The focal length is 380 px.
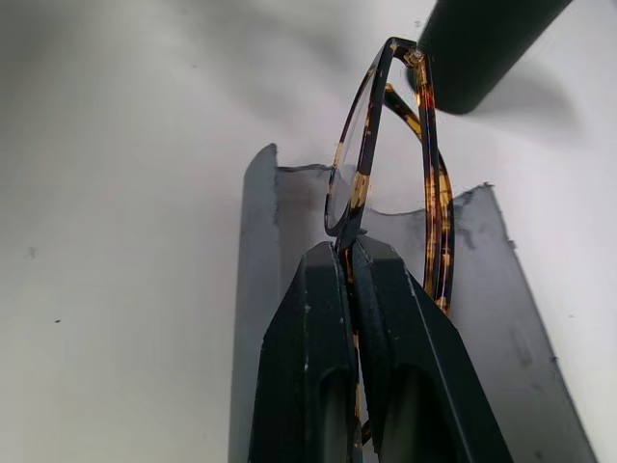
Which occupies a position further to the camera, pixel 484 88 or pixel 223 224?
pixel 484 88

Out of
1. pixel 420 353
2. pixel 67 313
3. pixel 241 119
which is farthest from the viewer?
pixel 241 119

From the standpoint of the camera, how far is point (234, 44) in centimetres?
24.8

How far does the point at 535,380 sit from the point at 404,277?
0.131m

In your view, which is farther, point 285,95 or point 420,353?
point 285,95

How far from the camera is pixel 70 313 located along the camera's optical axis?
0.453 ft

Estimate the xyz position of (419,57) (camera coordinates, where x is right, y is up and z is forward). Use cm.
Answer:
(2.9, 4.4, 9.8)

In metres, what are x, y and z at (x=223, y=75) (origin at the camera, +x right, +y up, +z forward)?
(-0.050, 0.092, 0.229)

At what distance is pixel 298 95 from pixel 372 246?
17.9 cm

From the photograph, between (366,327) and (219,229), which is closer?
(366,327)

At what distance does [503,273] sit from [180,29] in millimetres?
239

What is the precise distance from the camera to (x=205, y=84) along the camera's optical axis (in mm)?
221

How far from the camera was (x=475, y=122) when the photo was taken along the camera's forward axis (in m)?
0.274

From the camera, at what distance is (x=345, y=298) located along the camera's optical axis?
70 millimetres

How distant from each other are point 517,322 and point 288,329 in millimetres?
153

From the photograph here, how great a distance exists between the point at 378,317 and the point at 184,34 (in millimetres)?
241

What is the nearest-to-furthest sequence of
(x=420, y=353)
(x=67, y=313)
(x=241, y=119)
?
(x=420, y=353)
(x=67, y=313)
(x=241, y=119)

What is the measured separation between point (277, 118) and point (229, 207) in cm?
7.1

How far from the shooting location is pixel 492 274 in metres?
0.187

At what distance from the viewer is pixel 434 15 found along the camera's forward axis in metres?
0.239

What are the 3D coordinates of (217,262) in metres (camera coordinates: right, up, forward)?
(-0.038, -0.014, 0.162)

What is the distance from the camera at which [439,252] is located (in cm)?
10.1

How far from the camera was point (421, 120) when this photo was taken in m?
0.101
